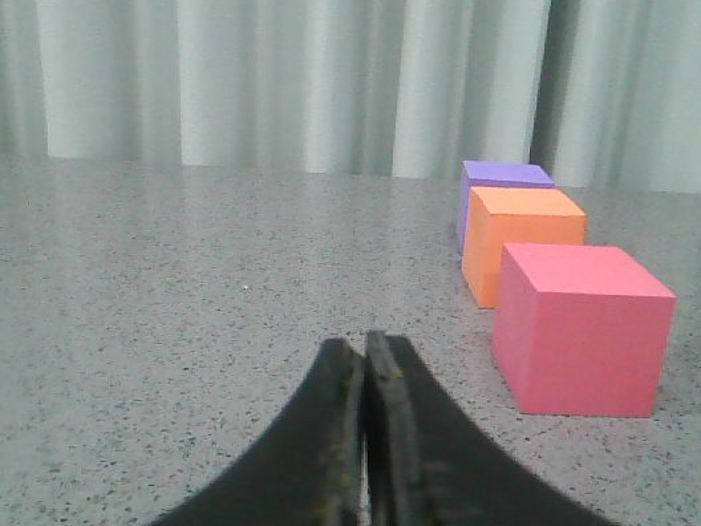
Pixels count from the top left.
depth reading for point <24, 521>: 22.6 centimeters
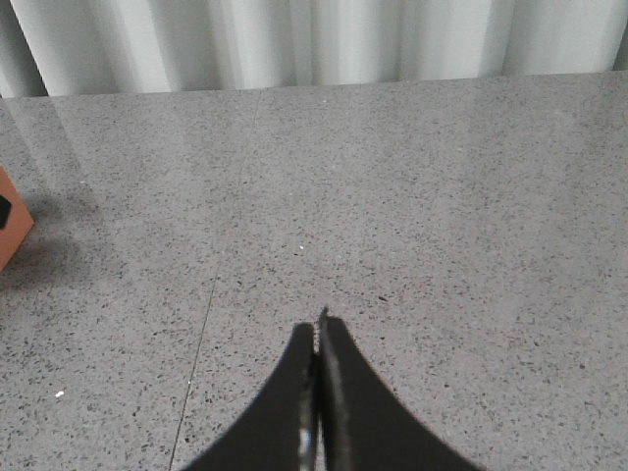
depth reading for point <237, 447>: 6.6 centimeters
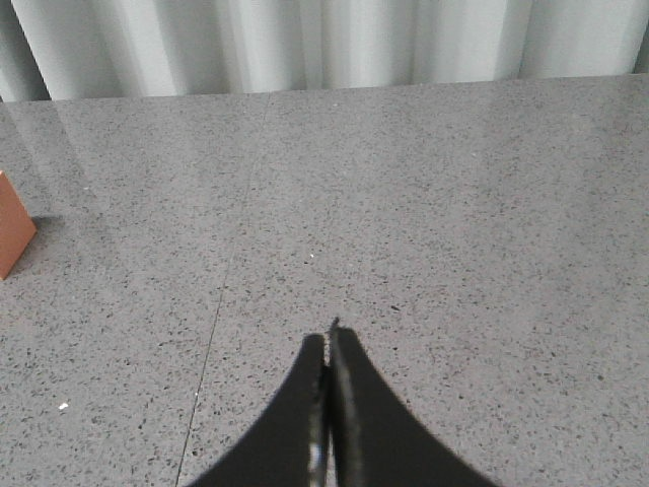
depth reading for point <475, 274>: 36.3 centimeters
